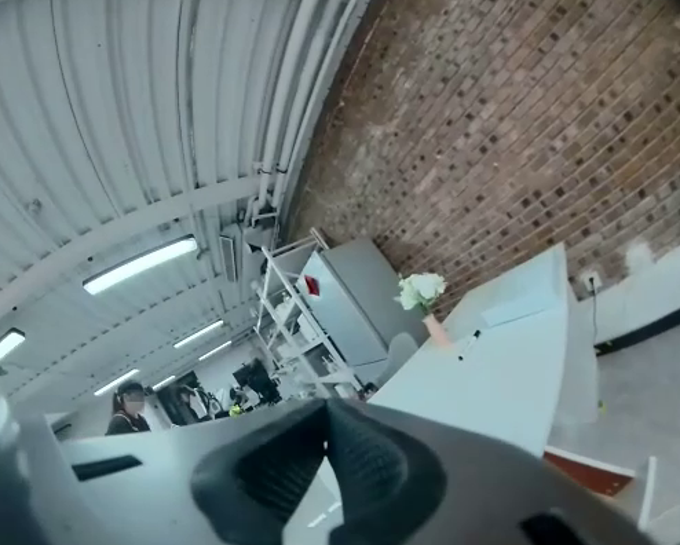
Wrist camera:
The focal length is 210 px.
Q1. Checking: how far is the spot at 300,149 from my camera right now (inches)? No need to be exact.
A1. 74in

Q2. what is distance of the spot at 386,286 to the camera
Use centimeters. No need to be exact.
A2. 153cm

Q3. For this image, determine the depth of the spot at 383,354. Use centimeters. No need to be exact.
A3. 127cm

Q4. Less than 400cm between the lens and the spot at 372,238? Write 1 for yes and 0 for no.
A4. 1

